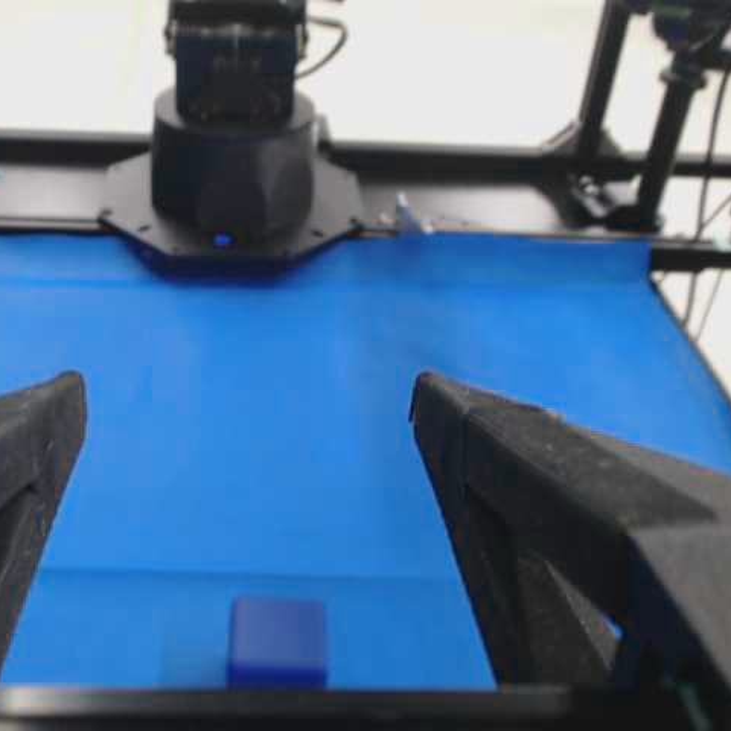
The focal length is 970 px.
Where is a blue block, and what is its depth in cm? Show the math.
Pixel: (277, 638)
Edge pixels: (230, 643), (325, 643)
Size in the image = 325 − 230 = 95 px
True size ≈ 3.8 cm
Depth = focal length × true size ÷ size in the image = 970 × 3.8 ÷ 95 = 38.8 cm
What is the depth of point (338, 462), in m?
0.541
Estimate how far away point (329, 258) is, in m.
0.702
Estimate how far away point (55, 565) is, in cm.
46.9
